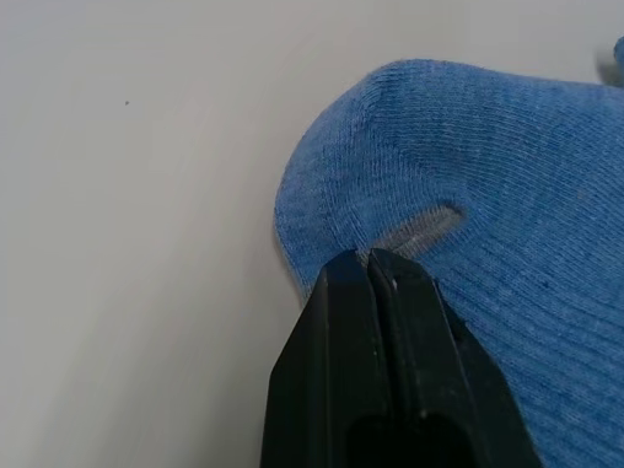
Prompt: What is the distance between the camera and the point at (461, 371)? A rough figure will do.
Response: Roughly 0.06 m from the viewpoint.

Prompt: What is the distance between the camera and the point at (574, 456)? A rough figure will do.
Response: Roughly 0.08 m from the viewpoint.

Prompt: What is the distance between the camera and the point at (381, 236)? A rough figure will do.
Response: Roughly 0.10 m from the viewpoint.

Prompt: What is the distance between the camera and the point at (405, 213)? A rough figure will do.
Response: Roughly 0.10 m from the viewpoint.

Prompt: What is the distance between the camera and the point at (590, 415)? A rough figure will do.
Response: Roughly 0.08 m from the viewpoint.

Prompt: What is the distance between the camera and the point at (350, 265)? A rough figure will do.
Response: Roughly 0.09 m from the viewpoint.

